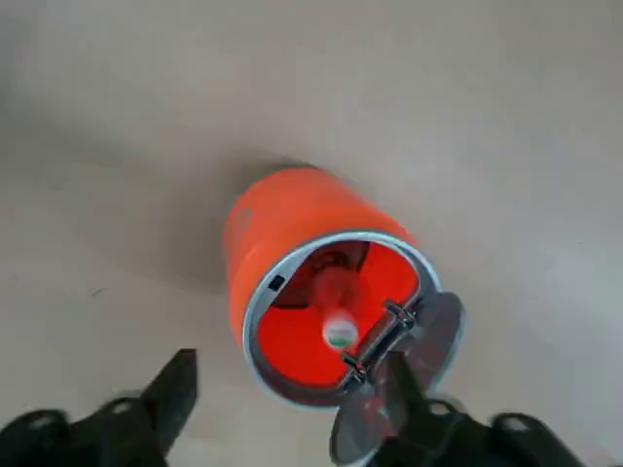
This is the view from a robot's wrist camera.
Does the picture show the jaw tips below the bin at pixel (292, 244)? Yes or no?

yes

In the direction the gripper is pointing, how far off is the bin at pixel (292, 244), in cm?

11.1 centimeters

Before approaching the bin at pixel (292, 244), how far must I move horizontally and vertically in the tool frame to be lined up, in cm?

0.8 centimeters to the left, then 3.3 centimeters up

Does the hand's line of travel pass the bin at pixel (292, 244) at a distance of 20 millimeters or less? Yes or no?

no

